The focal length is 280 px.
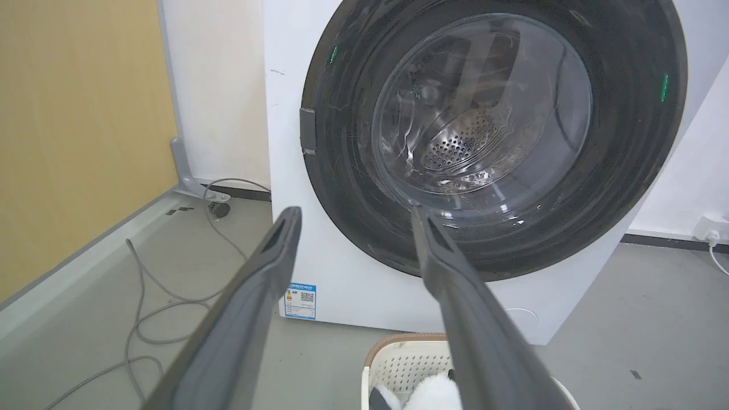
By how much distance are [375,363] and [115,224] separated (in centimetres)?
83.1

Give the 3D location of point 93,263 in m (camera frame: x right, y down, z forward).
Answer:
(-0.738, 0.177, 0.734)

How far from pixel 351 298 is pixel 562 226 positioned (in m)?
0.408

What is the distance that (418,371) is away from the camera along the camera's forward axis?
509 mm

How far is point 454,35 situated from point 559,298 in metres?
0.534

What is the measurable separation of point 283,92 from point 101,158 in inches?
26.25

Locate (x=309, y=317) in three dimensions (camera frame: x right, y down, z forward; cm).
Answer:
(-12.0, 26.8, 62.8)

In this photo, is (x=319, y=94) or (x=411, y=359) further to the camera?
(x=411, y=359)

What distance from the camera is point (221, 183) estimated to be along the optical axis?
1.094 m

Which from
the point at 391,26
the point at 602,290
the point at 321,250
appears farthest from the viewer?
the point at 602,290

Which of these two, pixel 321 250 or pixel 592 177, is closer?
pixel 592 177

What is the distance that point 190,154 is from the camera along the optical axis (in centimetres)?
104.8

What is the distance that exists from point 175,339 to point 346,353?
1.227 feet

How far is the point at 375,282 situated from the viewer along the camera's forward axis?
558 mm

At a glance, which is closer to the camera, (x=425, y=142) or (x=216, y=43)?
(x=425, y=142)

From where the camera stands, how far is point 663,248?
103.9 centimetres

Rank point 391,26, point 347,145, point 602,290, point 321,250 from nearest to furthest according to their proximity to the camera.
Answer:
point 391,26 < point 347,145 < point 321,250 < point 602,290

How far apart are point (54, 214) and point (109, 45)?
0.444 meters

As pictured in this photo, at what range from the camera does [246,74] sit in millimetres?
893

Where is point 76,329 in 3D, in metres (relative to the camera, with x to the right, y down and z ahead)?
(-0.642, 0.293, 0.588)

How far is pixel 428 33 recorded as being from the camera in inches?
14.08

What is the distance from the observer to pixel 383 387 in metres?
0.501

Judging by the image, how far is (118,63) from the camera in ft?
2.350
